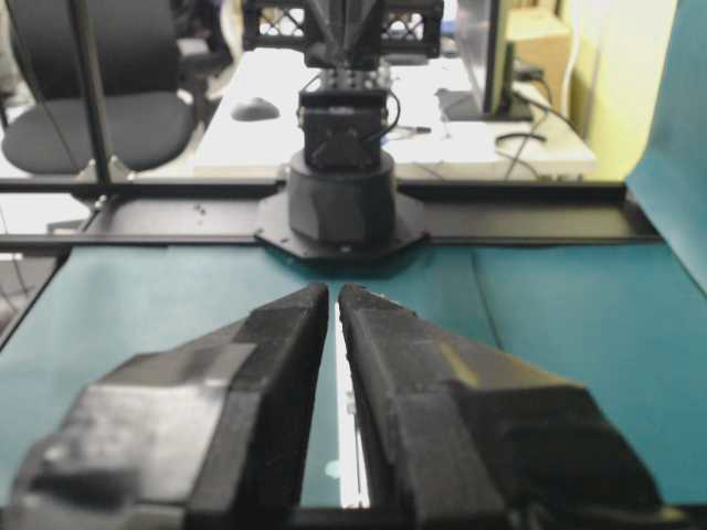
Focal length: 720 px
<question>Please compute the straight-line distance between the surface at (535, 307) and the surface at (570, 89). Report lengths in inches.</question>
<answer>About 57.5 in apart.</answer>
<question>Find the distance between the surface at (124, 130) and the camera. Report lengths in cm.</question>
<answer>The depth is 184.5 cm.</answer>
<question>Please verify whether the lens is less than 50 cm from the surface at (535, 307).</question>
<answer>nope</answer>
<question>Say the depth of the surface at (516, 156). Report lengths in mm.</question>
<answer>Estimated at 1102 mm.</answer>
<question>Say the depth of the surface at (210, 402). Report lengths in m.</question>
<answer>Close to 0.085 m.</answer>
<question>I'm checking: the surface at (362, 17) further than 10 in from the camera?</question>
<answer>yep</answer>
